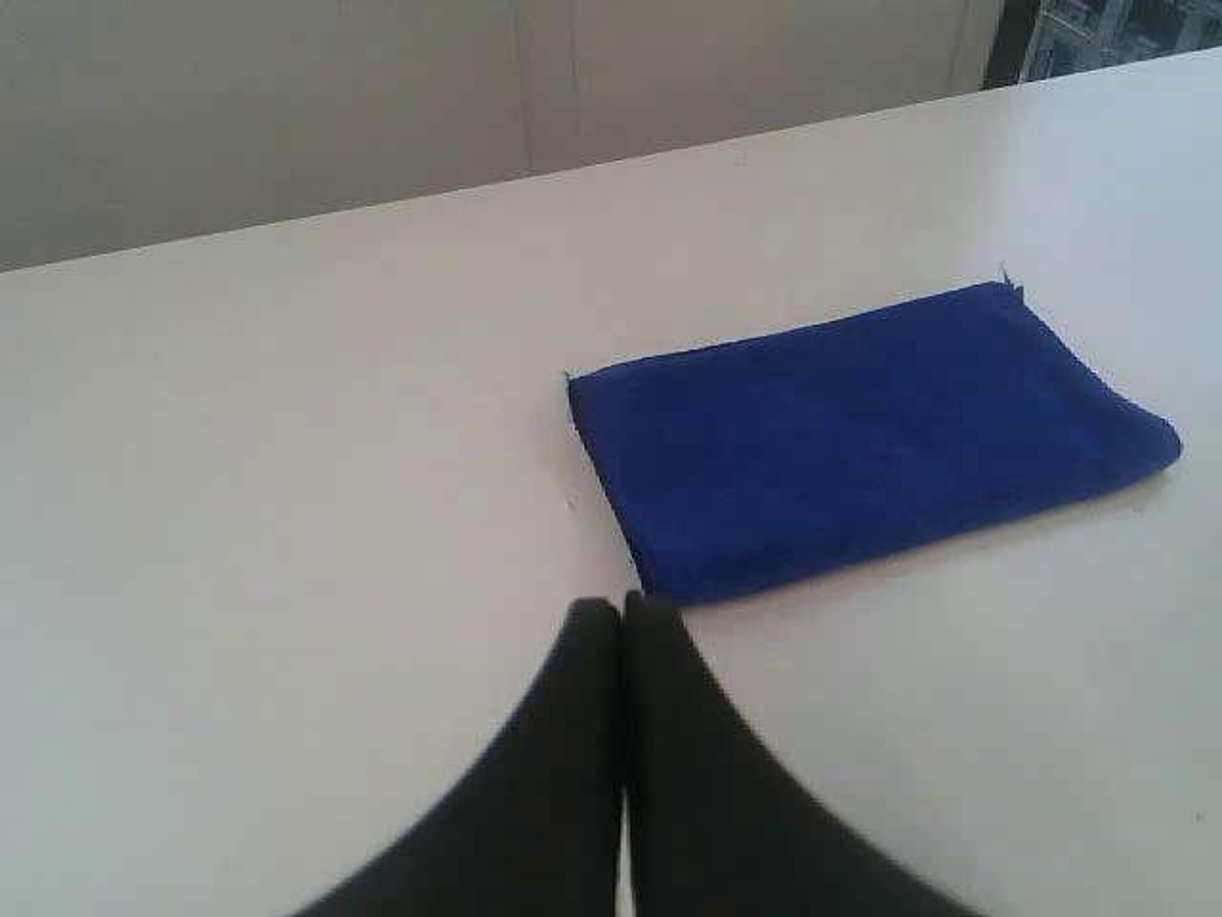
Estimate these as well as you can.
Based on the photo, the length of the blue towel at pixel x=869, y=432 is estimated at 28.4 centimetres.
